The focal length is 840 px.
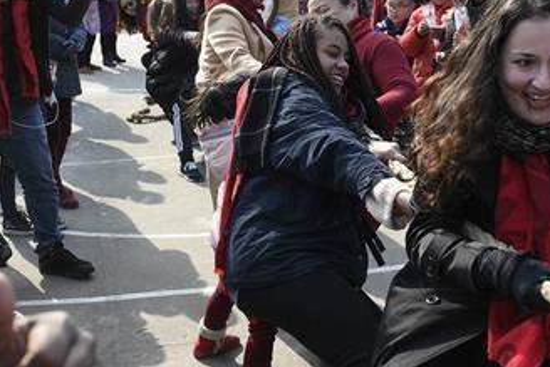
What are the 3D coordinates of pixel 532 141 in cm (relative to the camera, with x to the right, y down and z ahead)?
(66, -11, 215)

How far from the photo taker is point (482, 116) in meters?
2.16

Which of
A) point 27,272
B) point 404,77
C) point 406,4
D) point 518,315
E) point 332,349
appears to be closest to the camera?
point 518,315

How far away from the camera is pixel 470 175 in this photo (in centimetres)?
215

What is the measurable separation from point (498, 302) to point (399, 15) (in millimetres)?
4470

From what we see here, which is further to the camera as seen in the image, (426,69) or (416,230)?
(426,69)

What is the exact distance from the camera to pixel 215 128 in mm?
3909

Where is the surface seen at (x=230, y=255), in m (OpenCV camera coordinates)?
(-0.14, 0.23, 2.73)

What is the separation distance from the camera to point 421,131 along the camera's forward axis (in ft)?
7.69

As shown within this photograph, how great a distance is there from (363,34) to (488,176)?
6.77 feet

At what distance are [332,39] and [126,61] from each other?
30.6ft

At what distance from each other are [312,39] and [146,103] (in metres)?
6.33

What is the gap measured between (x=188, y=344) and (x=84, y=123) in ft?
16.3

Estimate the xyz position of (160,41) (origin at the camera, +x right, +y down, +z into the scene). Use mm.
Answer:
(-810, -1003, 6083)

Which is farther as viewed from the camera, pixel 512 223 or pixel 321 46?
pixel 321 46

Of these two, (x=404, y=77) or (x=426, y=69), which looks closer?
(x=404, y=77)

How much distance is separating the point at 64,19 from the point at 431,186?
3198mm

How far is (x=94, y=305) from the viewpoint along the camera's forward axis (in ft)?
14.0

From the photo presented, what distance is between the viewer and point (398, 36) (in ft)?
20.6

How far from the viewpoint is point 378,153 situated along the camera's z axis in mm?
2747

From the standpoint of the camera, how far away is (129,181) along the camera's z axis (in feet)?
21.1

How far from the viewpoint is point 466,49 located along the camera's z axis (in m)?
2.29

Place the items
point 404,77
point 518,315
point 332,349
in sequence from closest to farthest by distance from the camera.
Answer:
point 518,315, point 332,349, point 404,77
